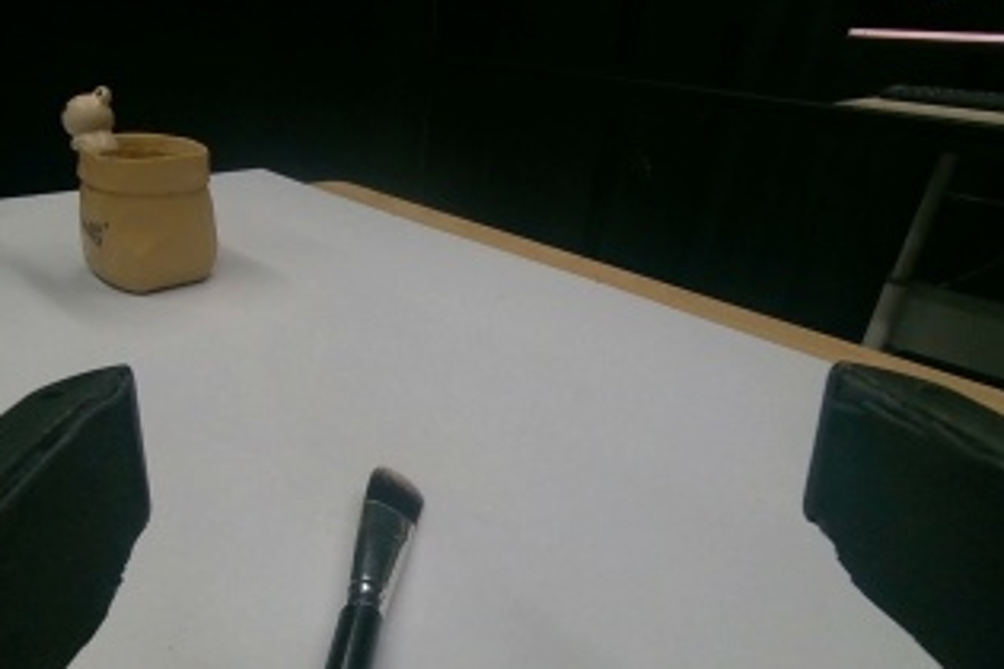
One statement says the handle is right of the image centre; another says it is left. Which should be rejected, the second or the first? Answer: the first
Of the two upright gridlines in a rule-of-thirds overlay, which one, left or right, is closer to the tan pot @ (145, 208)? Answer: left
